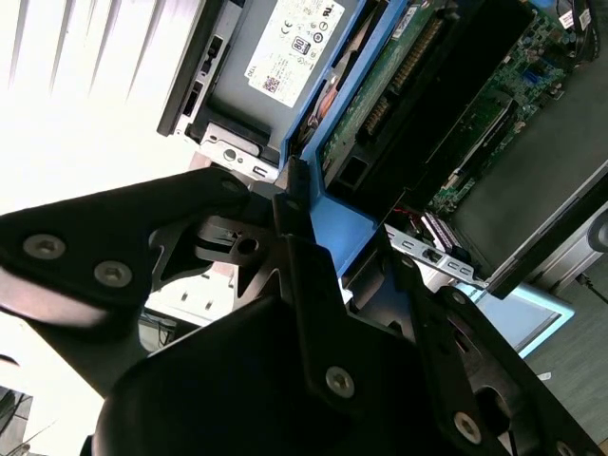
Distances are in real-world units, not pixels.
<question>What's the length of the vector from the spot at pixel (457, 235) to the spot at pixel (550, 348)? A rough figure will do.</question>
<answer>196 centimetres.</answer>
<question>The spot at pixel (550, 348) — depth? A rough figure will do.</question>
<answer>195 centimetres.</answer>
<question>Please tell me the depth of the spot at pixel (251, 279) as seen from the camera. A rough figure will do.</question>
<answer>11 centimetres.</answer>
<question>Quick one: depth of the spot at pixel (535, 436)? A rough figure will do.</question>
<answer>8 centimetres.</answer>
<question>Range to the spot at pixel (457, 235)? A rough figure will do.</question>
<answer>47 centimetres.</answer>
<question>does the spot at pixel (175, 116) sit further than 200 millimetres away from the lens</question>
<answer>Yes.</answer>
